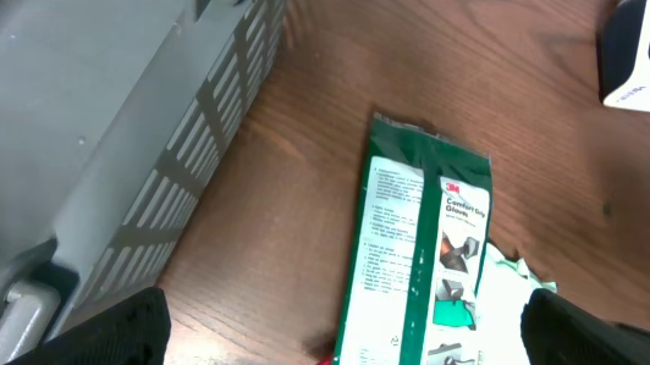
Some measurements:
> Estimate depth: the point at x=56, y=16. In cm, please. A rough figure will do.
That's 39 cm.
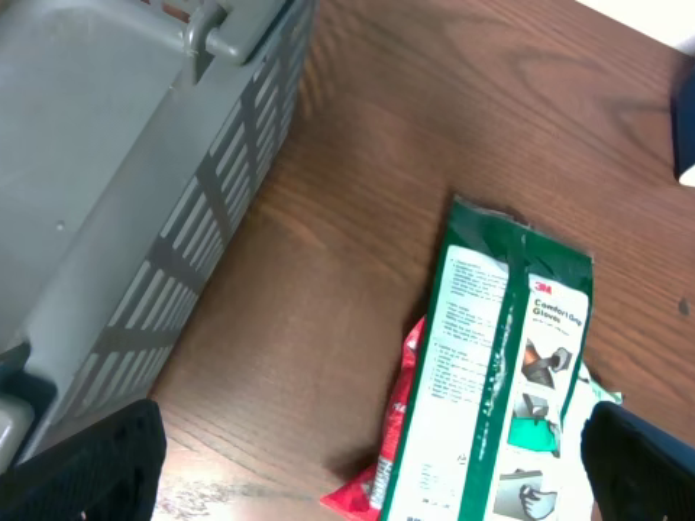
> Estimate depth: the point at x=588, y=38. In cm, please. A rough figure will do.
That's 47 cm.
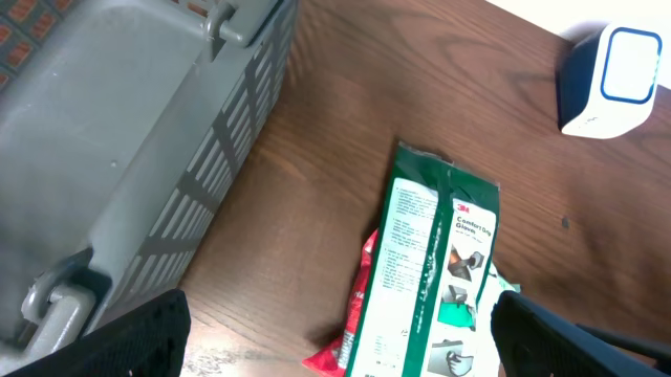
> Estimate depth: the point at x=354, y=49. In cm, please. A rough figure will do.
That's 44 cm.
